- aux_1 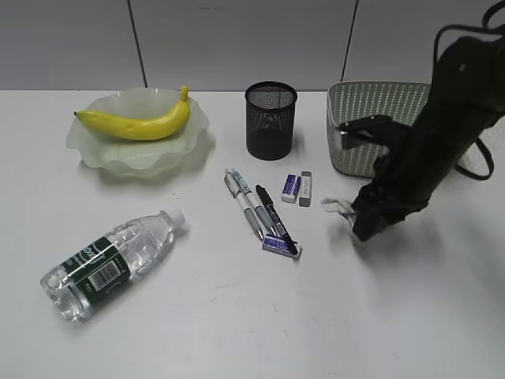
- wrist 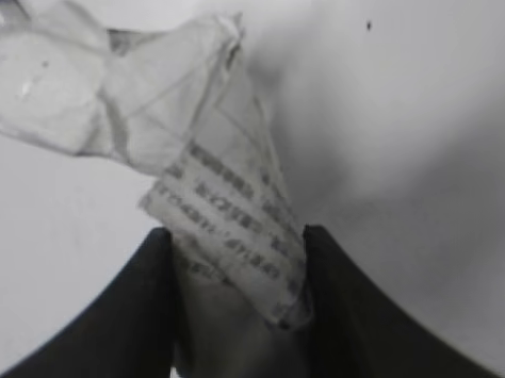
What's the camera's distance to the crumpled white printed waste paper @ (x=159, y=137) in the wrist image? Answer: 0.090 metres
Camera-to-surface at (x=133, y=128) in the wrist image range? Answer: 0.089 metres
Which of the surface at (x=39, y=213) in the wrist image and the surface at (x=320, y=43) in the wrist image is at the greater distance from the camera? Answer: the surface at (x=39, y=213) in the wrist image
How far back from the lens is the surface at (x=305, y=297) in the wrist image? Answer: 0.105 metres
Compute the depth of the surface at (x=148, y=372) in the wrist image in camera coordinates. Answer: 0.087 metres
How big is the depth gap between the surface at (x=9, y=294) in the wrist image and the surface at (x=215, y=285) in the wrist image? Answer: 0.073 metres
